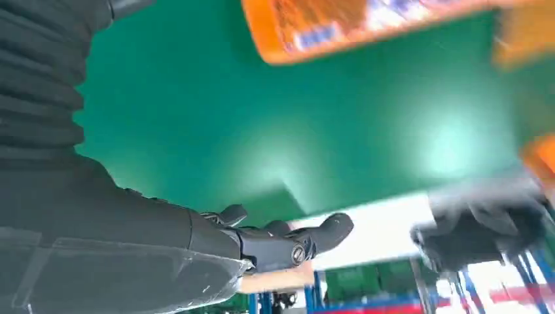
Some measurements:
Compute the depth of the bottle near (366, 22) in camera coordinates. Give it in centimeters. 21 cm
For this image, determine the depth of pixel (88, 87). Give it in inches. 12 in
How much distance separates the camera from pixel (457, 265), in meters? 0.67 m
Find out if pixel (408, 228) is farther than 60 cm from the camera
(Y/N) Y
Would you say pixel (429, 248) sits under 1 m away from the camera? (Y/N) Y
